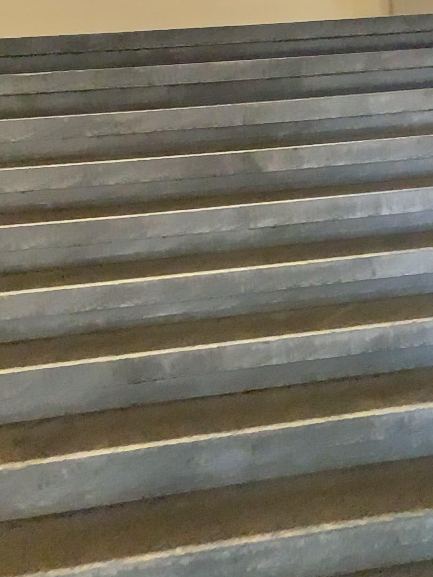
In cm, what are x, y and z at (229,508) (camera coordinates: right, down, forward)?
(3, 58, 220)

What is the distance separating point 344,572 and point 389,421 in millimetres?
458

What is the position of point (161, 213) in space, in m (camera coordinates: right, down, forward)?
(-0.20, -0.27, 3.09)

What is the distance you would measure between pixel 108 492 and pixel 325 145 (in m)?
1.76

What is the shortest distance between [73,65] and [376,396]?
7.14ft

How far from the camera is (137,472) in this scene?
2.24 m

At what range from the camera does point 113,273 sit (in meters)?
2.85

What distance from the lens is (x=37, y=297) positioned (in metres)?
2.75

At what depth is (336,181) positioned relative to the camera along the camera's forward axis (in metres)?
3.27

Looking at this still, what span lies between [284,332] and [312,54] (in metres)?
1.74

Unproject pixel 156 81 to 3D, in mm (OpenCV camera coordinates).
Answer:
(-252, -886, 3717)

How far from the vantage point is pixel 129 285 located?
2793 mm

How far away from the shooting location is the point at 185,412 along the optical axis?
7.94 feet

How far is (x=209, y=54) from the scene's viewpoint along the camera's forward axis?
3.90m

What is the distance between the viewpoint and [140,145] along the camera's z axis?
11.1 ft

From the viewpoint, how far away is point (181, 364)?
8.32 ft
